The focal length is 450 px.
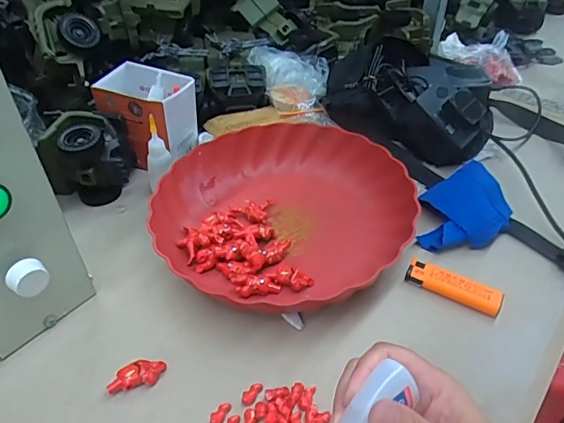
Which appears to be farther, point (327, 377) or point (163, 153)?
point (163, 153)

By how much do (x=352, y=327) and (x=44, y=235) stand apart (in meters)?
0.253

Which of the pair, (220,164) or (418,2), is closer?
(220,164)

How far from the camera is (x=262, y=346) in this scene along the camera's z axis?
1.204 feet

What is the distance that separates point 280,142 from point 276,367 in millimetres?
264

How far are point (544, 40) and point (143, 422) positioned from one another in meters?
0.965

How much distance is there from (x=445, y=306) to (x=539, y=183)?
248 millimetres

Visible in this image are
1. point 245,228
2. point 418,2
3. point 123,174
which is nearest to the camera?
point 245,228

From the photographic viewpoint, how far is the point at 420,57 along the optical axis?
0.654 meters

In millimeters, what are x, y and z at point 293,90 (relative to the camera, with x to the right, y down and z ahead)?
(16, -160, 602)

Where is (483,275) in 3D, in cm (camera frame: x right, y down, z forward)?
(18.9, 6.1, 42.8)

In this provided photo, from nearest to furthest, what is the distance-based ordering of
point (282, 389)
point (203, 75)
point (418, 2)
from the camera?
point (282, 389), point (203, 75), point (418, 2)

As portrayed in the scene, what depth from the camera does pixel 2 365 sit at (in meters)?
0.356

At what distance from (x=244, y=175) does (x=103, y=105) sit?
0.565ft

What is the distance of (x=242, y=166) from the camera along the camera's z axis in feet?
1.718

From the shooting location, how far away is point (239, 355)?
360 mm

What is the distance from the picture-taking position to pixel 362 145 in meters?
0.490

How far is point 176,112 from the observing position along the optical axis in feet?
1.693

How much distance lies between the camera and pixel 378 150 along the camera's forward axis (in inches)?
18.80

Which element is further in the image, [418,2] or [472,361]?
[418,2]

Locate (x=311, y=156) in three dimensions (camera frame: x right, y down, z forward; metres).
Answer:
(0.034, -0.063, 0.521)

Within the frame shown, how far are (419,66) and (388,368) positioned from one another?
1.656 feet

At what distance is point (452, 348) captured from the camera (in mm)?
370
